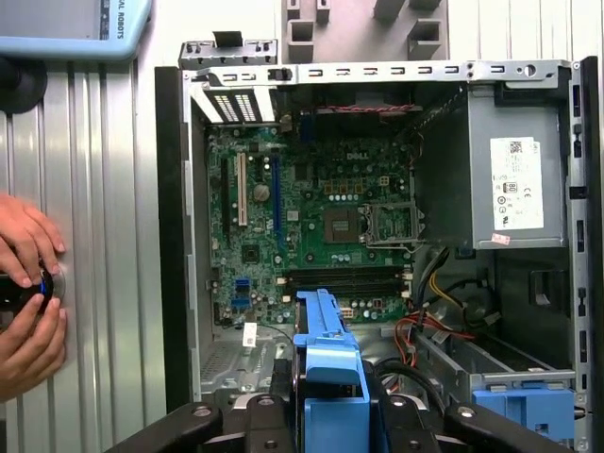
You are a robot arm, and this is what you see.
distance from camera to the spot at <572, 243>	31 centimetres.
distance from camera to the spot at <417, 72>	30 centimetres.
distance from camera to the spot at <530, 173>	31 centimetres.
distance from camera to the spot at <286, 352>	42 centimetres.
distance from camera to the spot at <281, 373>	14 centimetres.
